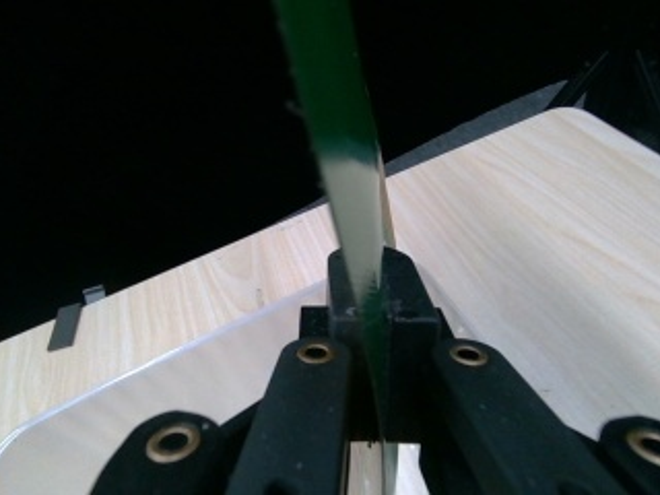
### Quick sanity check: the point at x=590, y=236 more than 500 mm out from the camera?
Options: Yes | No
No

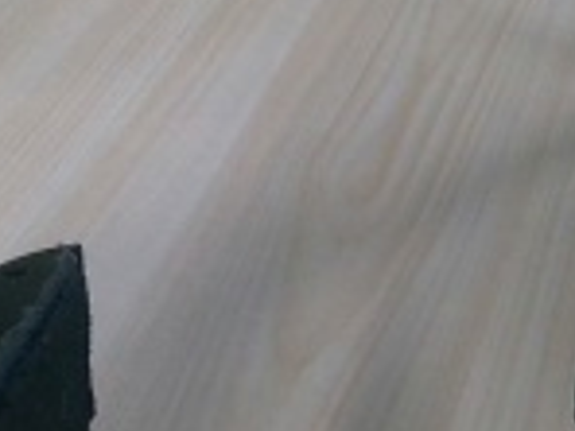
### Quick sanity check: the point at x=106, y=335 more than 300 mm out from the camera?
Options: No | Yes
No

